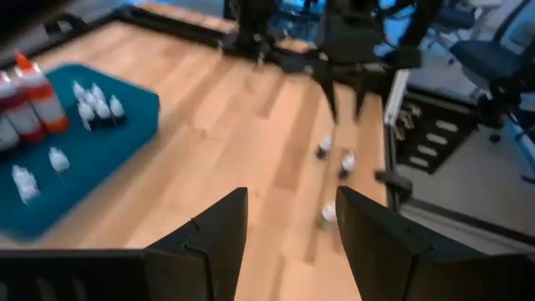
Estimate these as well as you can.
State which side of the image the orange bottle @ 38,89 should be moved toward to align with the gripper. right
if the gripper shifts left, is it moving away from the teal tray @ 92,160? no
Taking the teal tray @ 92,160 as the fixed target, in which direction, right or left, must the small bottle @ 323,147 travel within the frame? left
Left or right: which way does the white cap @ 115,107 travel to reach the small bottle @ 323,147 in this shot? right
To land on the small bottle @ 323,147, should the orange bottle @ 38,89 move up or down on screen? down
